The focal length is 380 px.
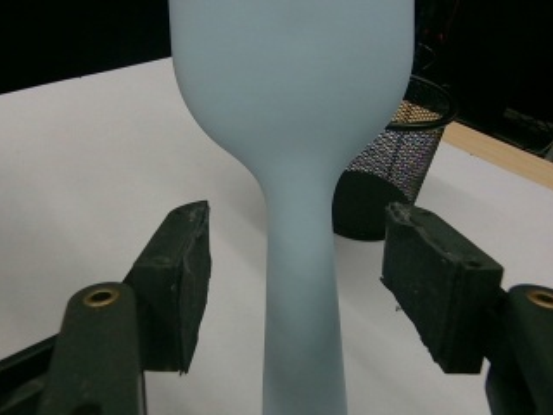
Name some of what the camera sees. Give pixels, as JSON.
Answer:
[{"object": "handle", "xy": [298, 286]}]

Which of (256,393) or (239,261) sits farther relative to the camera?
(239,261)

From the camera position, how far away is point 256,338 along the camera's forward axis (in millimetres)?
217

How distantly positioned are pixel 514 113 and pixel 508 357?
6.755ft

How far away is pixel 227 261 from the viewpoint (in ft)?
0.848

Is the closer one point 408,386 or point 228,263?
point 408,386

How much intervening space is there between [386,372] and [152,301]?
0.579 ft

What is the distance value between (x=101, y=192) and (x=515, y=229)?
335mm

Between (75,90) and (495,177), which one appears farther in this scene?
(75,90)

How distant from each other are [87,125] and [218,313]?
10.50 inches

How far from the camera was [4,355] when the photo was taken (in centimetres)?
19.8

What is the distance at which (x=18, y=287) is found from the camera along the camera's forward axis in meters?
0.229

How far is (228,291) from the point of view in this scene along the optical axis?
24.0 centimetres

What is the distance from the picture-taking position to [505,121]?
1.794m

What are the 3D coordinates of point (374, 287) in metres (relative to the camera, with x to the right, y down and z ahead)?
(0.064, 0.053, 0.250)

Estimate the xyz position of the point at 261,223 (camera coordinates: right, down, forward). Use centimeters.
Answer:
(-1.2, 1.3, 29.0)

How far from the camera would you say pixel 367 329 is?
226 millimetres

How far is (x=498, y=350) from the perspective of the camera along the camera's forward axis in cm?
7.0
